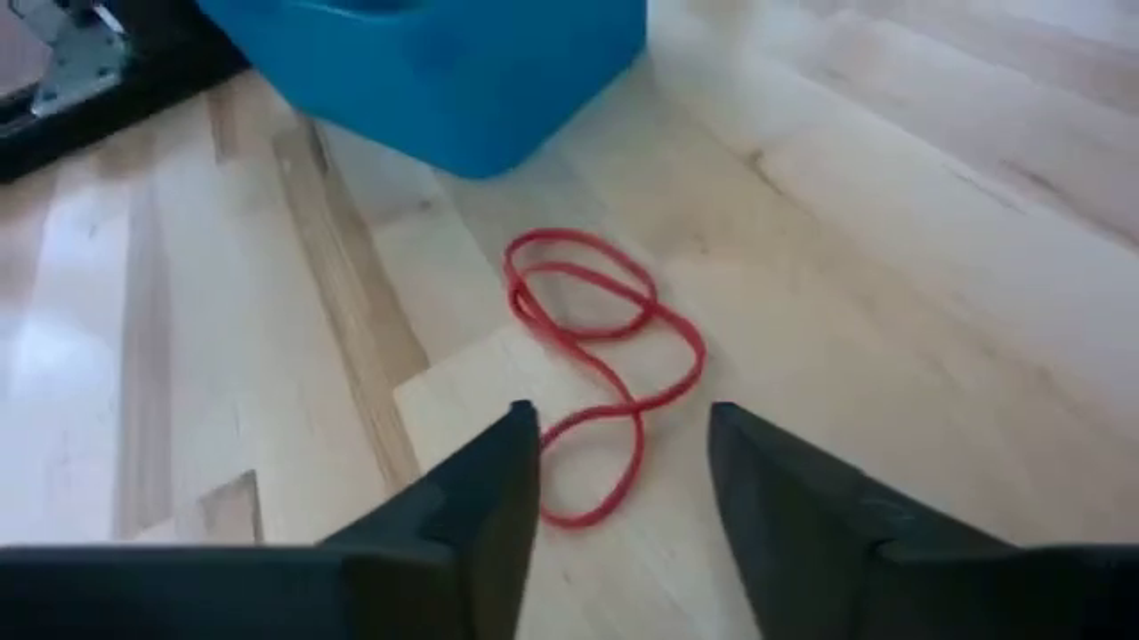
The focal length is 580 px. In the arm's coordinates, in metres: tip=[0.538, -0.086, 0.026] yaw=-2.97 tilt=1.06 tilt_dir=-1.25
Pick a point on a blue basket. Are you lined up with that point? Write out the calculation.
Blue basket: at (452, 79)
Going straight down, the gripper lands at: (651, 488)
Error right in the picture ≈ -0.045 m
Error up in the picture ≈ 0.116 m
Picture right, in the arm's axes = (cos(yaw), sin(yaw)) = (cos(-2.97), sin(-2.97)) = (-0.985, -0.171)
Picture up, in the arm's axes = (-sin(yaw), cos(yaw)) = (0.171, -0.985)
Move = error right * picture right + error up * picture up = -0.045 * (-0.985, -0.171) + 0.116 * (0.171, -0.985) = (0.064, -0.107) m
Target = tip + move = (0.538, -0.086) + (0.064, -0.107) = (0.602, -0.193) m
Distance to move = sqrt(0.064^2 + (-0.107)^2) = 0.125 m
Lined up (within 0.02 m)? 0.125 >= 0.02, so no
